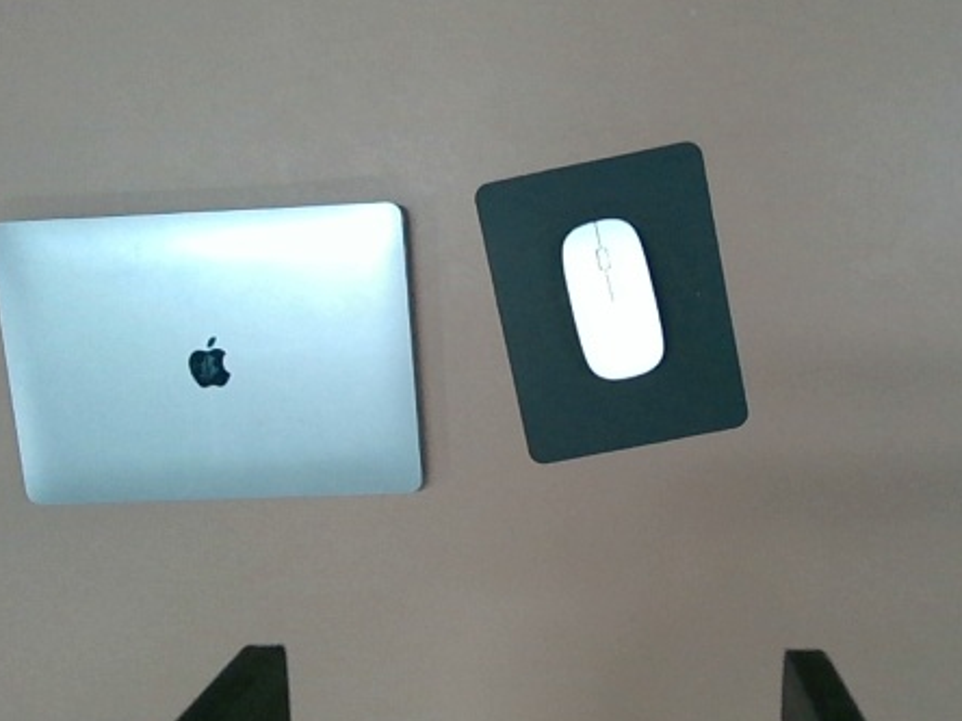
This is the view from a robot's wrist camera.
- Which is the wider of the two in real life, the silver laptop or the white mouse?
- the silver laptop
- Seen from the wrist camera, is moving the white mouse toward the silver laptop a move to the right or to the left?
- left
